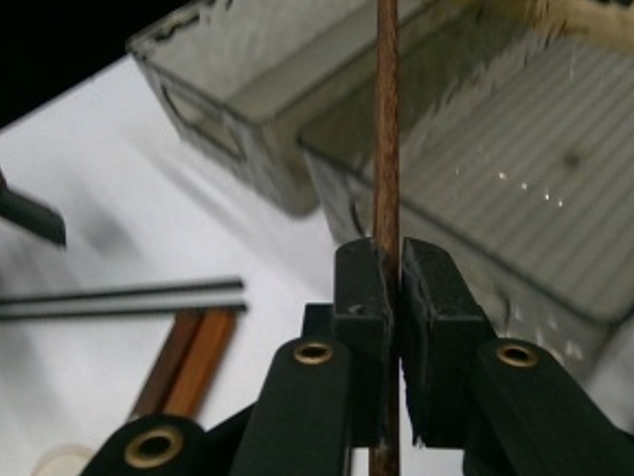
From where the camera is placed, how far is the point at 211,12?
1.149 ft

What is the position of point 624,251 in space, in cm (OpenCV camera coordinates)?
(15.2, 0.6, 22.7)

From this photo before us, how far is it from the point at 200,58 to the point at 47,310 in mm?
205

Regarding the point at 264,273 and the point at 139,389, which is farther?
the point at 264,273

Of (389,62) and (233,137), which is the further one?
(233,137)

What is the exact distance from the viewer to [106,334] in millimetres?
276

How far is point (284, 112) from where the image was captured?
23.7 cm

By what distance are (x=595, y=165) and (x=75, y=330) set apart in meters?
0.315

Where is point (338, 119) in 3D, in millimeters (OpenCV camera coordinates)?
(12, -61, 245)

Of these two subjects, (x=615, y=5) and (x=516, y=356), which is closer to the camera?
(x=516, y=356)

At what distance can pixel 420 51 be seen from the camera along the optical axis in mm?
260

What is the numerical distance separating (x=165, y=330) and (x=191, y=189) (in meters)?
0.108

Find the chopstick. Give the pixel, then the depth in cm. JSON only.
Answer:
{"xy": [385, 110], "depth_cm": 11.3}

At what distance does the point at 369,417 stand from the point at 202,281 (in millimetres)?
220

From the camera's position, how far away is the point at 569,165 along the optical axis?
0.269 metres

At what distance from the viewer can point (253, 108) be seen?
1.232ft

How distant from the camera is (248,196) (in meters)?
0.317

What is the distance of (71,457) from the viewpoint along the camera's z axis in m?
0.234
